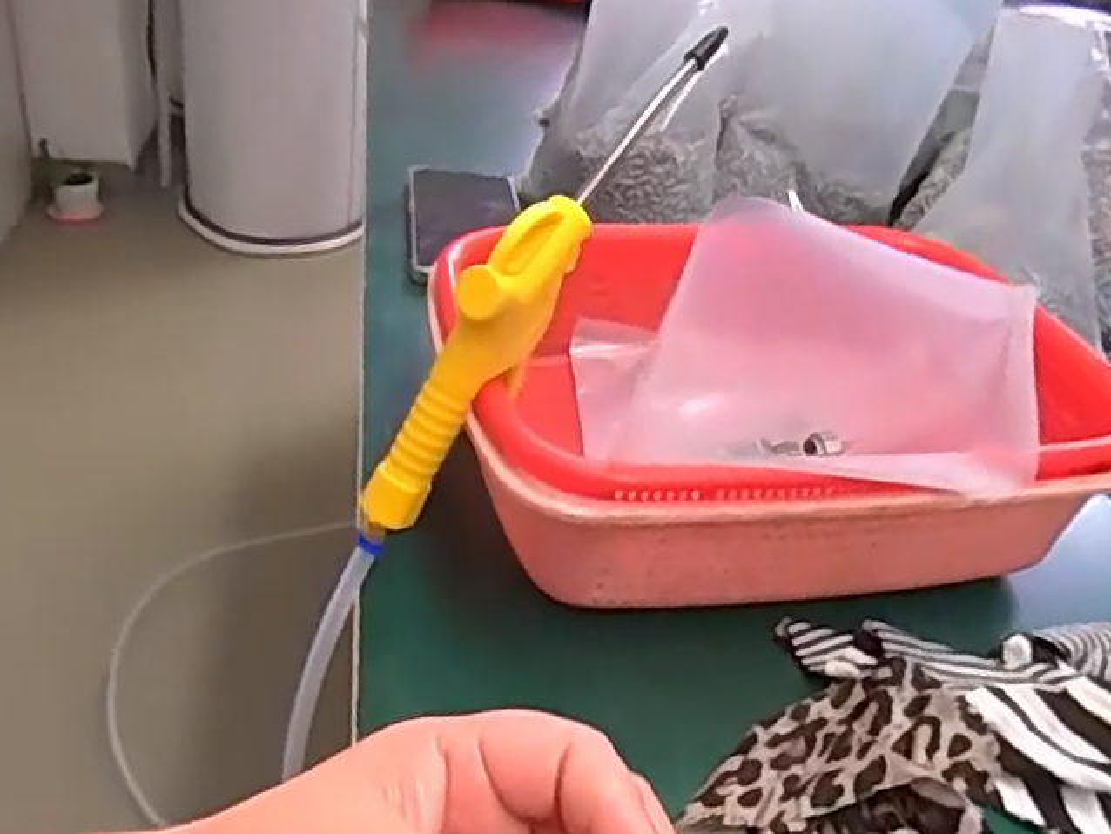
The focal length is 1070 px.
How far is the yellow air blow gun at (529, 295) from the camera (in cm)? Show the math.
Edge pixels: (692, 44), (378, 543)
Actual size ~ 21.4 cm
Apparent size = sqrt((692 - 378)**2 + (543 - 44)**2) = 590 px
Depth = focal length * actual size / apparent size = 1070 * 21.4 / 590 = 38.8 cm
